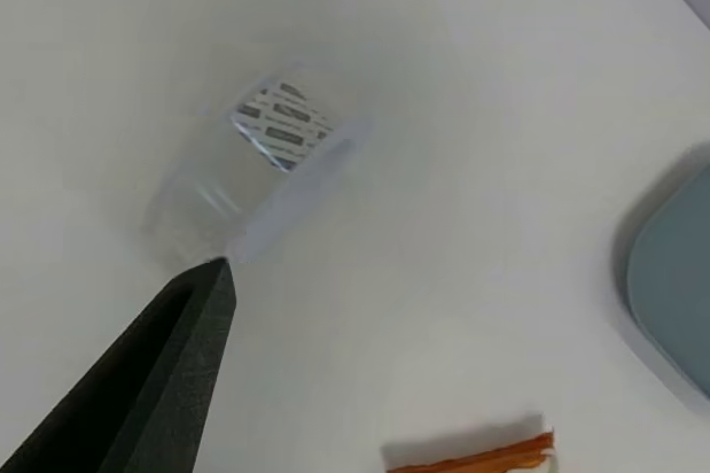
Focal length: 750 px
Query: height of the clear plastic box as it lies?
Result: 100 mm.
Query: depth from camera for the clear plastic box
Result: 272 mm.
